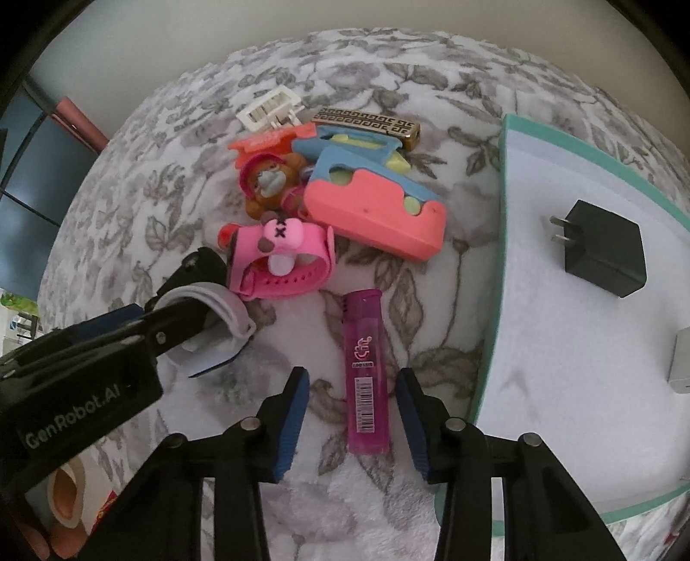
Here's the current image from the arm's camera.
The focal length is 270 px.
Input: camera to point (476, 210) longer than camera to point (343, 517)?
Output: Yes
Input: Which has more distance from the camera: point (341, 345) or point (483, 384)?
Output: Point (341, 345) is the more distant one.
Input: Please report the distance between the lens and point (480, 386).
Output: 9.8 cm.
Input: Tell me the distance between the camera and point (362, 196).
Output: The depth is 11.0 cm.
